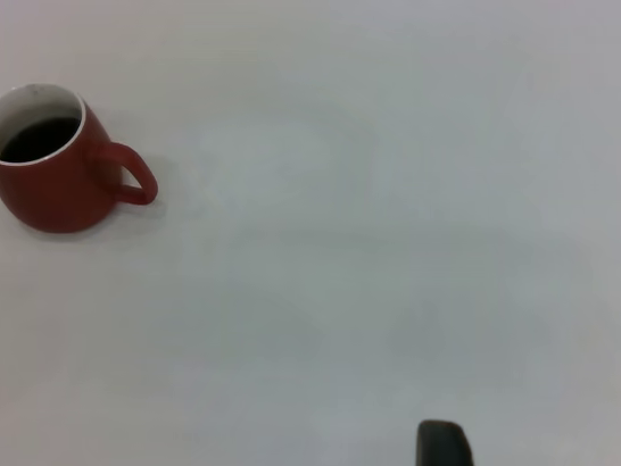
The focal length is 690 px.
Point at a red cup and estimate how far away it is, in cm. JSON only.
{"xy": [60, 192], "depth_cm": 53.0}
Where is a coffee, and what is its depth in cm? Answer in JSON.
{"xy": [38, 141], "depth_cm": 57.1}
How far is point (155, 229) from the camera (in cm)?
57.5
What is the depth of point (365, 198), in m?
0.59
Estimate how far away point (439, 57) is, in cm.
67.3
